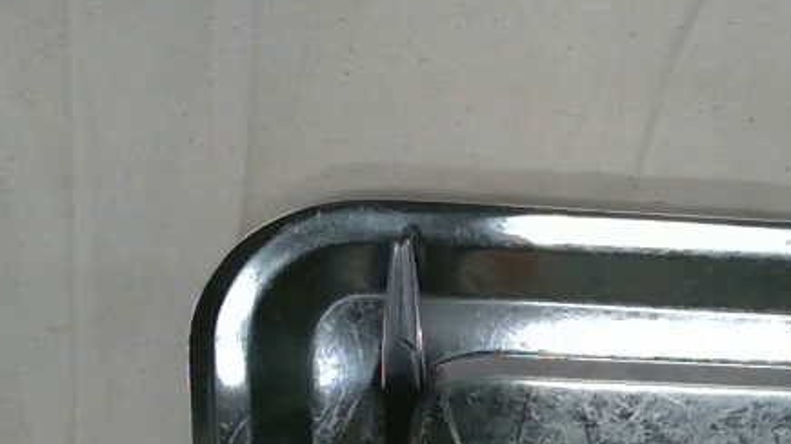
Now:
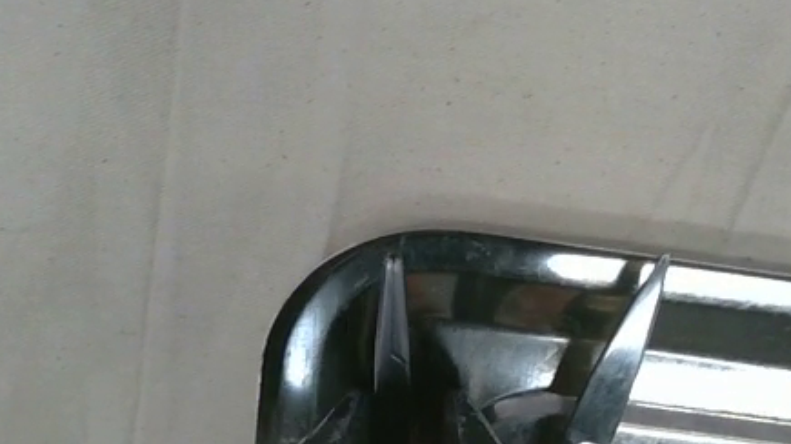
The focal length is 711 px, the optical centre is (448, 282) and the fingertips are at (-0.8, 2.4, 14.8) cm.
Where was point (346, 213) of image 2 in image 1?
[257, 191]
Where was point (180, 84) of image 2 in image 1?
[78, 76]
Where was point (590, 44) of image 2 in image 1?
[479, 2]
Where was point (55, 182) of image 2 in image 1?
out of view
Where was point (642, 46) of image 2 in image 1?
out of view
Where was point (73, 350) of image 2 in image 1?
[3, 350]
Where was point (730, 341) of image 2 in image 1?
[654, 287]
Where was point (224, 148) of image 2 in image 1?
[129, 136]
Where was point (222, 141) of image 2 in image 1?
[127, 129]
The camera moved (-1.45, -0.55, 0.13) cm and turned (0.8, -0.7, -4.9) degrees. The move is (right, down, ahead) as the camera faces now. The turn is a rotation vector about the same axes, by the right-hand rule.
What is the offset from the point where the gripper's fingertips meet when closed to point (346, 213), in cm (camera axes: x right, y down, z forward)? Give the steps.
Match in image 1: (257, 191)
Lens distortion: small
With the camera's turn undone = (257, 191) rotated by (-0.8, 0.7, 4.9) degrees = (275, 186)
Disparity in x = 275 - 346 = -71 px
Pixels from centre = 275 - 448 = -173 px
Depth = (focal length * move right - pixels from centre * move ahead) / disparity = (711 * (-1.45) - (-173) * 0.13) / (-71) = (-1030.95 - (-22.49)) / (-71) = -1008.46 / (-71) = 14.2 cm
Right of the camera = (x - centre x) * depth / focal length = (346 - 448) * 14.2 / 711 = -2.0 cm
Down from the camera = (y - centre y) * depth / focal length = (213 - 282) * 14.2 / 711 = -1.4 cm
Offset = (right, down, depth) - fingertips = (-2.0, -1.4, 14.2) - (-0.8, 2.4, 14.8) = (-1.2, -3.8, -0.6) cm
Between the fingers? no
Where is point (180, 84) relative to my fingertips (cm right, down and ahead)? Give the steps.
Match in image 1: (78, 76)
Lens distortion: small
With the camera's turn undone = (78, 76) rotated by (-0.8, 0.7, 4.9) degrees = (109, 58)
Disparity in x = 109 - 180 = -71 px
Pixels from centre = 109 - 448 = -339 px
Depth = (focal length * move right - pixels from centre * move ahead) / disparity = (711 * (-1.45) - (-339) * 0.13) / (-71) = (-1030.95 - (-44.07)) / (-71) = -986.88 / (-71) = 13.9 cm
Right of the camera = (x - centre x) * depth / focal length = (180 - 448) * 13.9 / 711 = -5.2 cm
Down from the camera = (y - centre y) * depth / focal length = (84 - 282) * 13.9 / 711 = -3.9 cm
Offset = (right, down, depth) - fingertips = (-5.2, -3.9, 13.9) - (-0.8, 2.4, 14.8) = (-4.4, -6.3, -0.9) cm
Between the fingers? no
